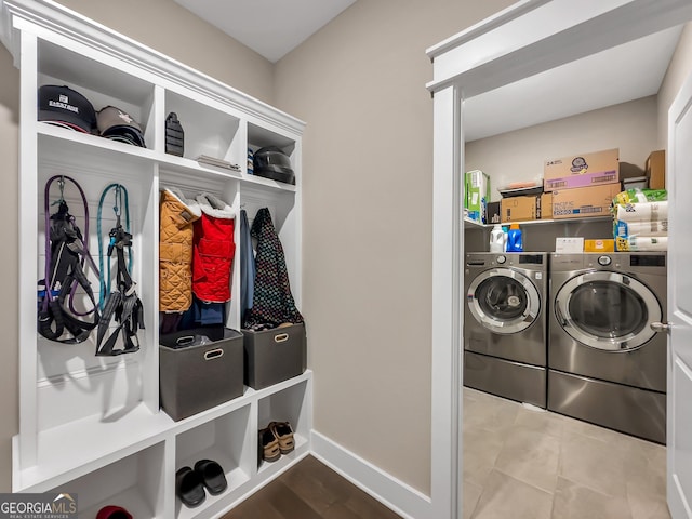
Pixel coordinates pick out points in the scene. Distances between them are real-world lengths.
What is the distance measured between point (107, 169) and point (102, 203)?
0.55 ft

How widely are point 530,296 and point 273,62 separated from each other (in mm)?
2750

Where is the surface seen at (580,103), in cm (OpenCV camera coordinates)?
(213, -142, 269)

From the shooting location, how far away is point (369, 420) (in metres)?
1.60

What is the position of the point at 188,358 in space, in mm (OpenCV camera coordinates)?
(-717, 451, 1351)

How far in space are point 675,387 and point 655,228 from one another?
1.24 meters

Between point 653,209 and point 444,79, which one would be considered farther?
point 653,209

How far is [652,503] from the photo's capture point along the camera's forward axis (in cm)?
154

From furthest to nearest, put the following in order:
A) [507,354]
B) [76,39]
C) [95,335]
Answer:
[507,354], [95,335], [76,39]

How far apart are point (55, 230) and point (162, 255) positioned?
0.39 metres

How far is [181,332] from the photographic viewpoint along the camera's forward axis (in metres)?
1.59

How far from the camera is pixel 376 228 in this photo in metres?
1.56

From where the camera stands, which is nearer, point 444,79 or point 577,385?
point 444,79

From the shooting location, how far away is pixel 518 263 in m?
2.59

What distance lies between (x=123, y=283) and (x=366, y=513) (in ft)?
5.17

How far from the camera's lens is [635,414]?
2.09 m

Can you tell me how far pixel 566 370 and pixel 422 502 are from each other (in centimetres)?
176

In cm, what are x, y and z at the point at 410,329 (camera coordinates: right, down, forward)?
(31, 34, 144)

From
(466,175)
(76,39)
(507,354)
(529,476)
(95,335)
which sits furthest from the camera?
(466,175)

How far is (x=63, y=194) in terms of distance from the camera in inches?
52.1

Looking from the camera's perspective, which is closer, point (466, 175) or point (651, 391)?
point (651, 391)

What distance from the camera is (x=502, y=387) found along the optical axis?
269 centimetres

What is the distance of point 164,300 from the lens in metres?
1.40
